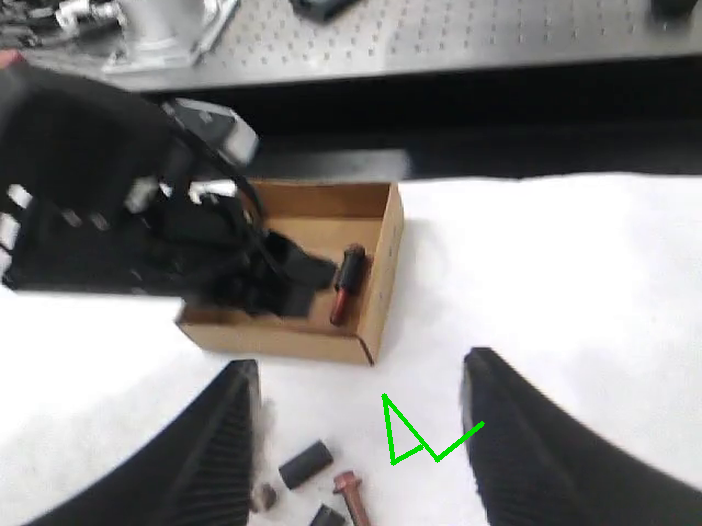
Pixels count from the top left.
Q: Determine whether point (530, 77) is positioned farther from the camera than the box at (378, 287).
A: Yep
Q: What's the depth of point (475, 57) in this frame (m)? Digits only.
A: 0.467
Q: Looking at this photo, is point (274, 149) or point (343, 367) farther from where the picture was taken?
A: point (274, 149)
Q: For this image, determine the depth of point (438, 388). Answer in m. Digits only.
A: 0.363
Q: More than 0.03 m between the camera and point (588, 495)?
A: Yep
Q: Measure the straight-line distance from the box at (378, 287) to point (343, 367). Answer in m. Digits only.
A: 0.063
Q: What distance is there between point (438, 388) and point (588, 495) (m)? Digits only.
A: 0.304
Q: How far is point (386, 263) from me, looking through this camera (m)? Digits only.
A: 0.406
